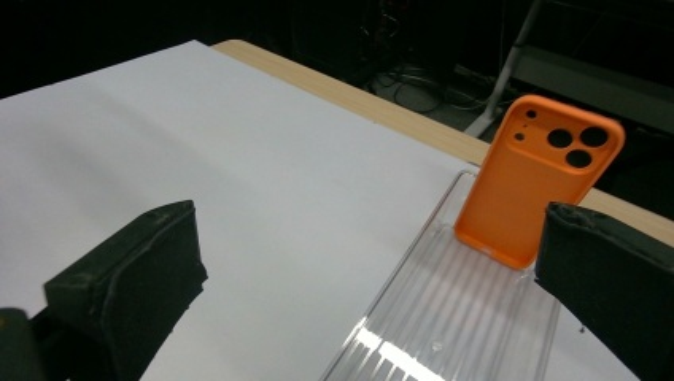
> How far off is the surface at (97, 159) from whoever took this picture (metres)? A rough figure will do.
0.39
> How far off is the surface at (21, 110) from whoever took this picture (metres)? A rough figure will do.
0.45
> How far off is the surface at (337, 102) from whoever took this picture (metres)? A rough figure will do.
0.56
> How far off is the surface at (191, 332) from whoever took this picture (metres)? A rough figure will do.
0.27
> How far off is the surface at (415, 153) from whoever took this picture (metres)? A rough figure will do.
0.45
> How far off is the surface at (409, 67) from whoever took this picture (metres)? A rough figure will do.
2.05
